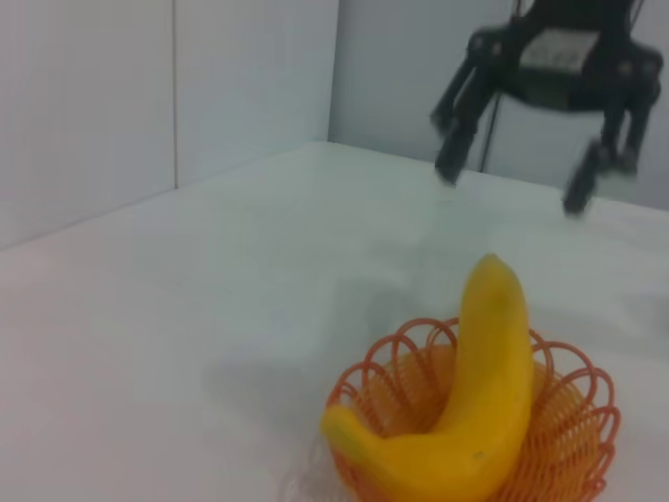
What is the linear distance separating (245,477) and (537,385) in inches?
6.87

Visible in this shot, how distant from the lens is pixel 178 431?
0.342 metres

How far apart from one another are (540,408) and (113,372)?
0.820 feet

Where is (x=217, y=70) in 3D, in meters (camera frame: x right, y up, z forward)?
(-0.128, 0.214, 0.746)

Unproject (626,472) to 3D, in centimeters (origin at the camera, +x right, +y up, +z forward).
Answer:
(16.2, -11.8, 34.8)

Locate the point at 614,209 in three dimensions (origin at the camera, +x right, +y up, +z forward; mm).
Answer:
(361, 56, 811)

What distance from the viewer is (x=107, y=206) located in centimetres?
63.2

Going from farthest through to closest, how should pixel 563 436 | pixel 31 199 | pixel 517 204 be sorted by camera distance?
pixel 517 204 > pixel 31 199 > pixel 563 436

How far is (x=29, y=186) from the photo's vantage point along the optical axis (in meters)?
0.542

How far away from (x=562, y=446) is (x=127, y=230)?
1.401 feet

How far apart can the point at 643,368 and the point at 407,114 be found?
0.646m

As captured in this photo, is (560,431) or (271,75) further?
(271,75)

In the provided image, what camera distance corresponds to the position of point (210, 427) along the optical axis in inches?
13.68

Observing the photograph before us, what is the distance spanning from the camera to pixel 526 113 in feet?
3.070

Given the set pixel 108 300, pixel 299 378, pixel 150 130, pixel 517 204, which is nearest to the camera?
pixel 299 378

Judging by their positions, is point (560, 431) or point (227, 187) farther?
point (227, 187)

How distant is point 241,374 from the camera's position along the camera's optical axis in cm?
39.6

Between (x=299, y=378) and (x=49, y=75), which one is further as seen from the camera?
(x=49, y=75)

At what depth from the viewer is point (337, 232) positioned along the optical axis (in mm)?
646

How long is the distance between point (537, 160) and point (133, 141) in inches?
23.33

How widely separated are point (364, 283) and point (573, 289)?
0.189 meters

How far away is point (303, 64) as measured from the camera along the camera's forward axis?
0.936 meters

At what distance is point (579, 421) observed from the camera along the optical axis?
1.099 feet
